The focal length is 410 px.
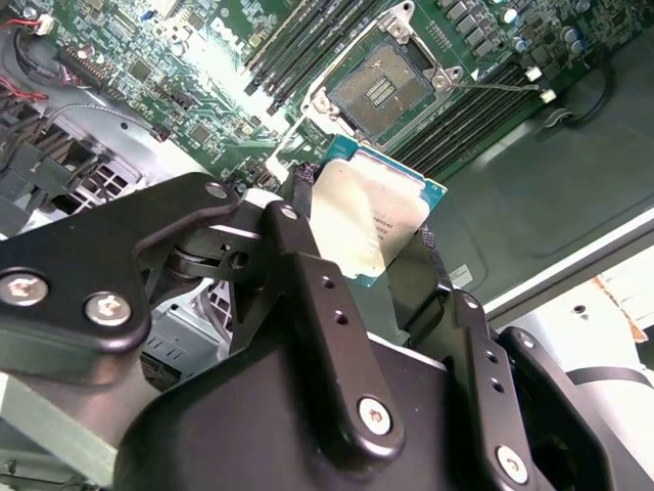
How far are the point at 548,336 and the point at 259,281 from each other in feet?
1.178

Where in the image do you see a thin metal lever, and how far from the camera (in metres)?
[516,88], 0.285 metres

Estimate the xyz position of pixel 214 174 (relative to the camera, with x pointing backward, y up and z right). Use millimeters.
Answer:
(-335, 57, -93)

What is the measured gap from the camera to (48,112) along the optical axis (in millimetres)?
307

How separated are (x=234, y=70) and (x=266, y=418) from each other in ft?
0.905

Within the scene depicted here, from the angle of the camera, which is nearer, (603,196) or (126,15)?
(603,196)

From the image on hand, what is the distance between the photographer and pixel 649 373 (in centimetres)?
36.1

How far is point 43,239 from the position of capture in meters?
0.069

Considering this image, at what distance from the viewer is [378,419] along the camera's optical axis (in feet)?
0.208

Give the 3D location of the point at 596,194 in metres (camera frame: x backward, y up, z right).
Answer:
(-0.218, 0.026, 0.147)

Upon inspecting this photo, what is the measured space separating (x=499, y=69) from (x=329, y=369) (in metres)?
0.282

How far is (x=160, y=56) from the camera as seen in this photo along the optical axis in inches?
11.15

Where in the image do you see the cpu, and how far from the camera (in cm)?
[373,219], 14.3 cm

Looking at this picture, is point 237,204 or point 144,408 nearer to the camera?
point 144,408

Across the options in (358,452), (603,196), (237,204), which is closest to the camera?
(358,452)

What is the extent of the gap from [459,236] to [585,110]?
0.116 metres

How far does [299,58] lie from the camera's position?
0.278m

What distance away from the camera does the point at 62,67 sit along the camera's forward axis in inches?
11.18

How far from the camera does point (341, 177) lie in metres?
0.139
